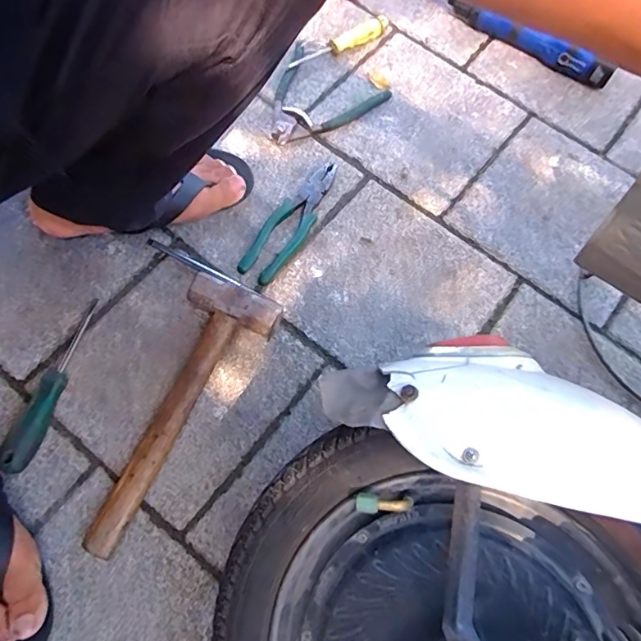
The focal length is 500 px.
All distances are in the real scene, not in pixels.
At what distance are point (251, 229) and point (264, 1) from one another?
360 mm

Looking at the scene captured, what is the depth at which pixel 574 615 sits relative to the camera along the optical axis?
0.326 m

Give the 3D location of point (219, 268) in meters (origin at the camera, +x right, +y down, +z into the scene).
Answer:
(-0.127, -0.065, 0.633)

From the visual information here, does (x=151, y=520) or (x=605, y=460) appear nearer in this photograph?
(x=605, y=460)

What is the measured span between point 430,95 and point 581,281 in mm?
350

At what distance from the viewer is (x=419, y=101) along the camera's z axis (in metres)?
0.750

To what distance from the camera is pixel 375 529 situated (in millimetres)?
382

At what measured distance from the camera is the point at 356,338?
24.23 inches

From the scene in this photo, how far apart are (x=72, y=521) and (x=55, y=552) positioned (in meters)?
0.031

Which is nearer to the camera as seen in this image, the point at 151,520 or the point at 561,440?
the point at 561,440

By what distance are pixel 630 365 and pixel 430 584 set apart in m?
0.430

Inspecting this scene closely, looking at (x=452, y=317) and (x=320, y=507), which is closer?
(x=320, y=507)

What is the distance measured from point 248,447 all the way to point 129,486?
12.8 cm

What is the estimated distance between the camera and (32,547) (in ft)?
1.599

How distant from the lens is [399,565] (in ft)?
1.169

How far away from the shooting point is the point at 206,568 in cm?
51.8

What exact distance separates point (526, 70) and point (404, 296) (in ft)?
1.427

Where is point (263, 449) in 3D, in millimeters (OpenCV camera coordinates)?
(-63, 144, 561)

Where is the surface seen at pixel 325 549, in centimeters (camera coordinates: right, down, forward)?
(0.4, 18.0, 39.6)

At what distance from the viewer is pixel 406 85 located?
2.480 feet

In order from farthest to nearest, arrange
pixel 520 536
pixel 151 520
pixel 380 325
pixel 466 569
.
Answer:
pixel 380 325 → pixel 151 520 → pixel 520 536 → pixel 466 569

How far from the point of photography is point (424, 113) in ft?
2.430

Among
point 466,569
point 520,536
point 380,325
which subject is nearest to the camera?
point 466,569
